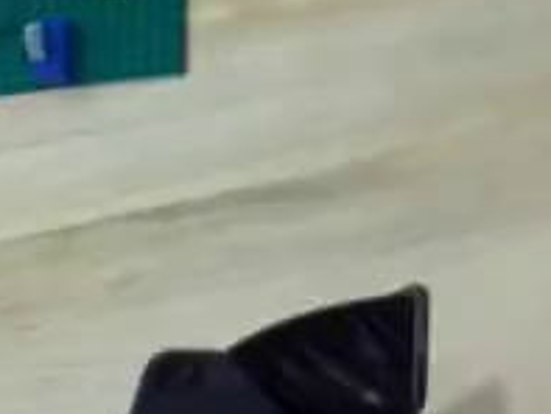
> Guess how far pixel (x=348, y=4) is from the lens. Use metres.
The camera is 0.504 metres from pixel (x=348, y=4).
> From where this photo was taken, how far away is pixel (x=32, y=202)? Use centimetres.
Pixel (x=32, y=202) sits about 51.7 centimetres away.
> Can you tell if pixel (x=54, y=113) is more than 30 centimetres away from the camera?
yep
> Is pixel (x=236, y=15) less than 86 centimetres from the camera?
yep
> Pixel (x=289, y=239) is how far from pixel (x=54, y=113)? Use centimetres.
About 14.1 centimetres.
